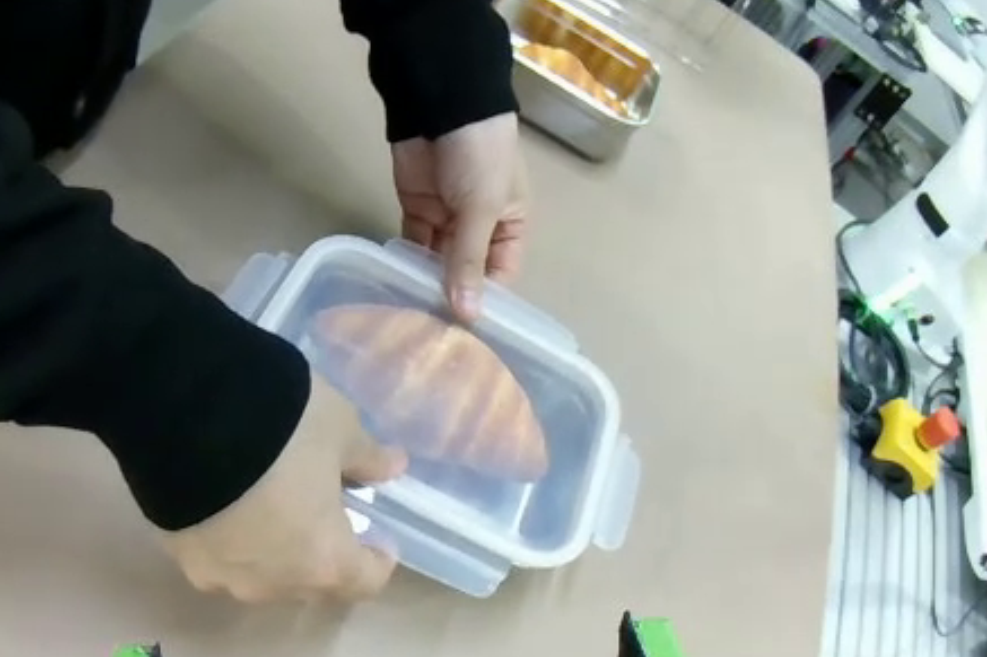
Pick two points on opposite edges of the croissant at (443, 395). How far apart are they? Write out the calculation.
True size ≈ 14.4 cm
Endpoints: (324, 312), (547, 467)
Size in the image = √((547 - 324)² + (467 - 312)²) = 272 px
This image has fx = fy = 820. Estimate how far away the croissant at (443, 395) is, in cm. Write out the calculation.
Distance from the camera = focal length · true size / size in the image = 820 · 14.4 / 272 = 43.4 cm
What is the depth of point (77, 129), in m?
0.48
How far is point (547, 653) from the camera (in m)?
0.42
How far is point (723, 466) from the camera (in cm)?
52.6
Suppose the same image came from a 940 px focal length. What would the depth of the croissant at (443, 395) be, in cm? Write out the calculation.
Distance from the camera = focal length · true size / size in the image = 940 · 14.4 / 272 = 49.8 cm
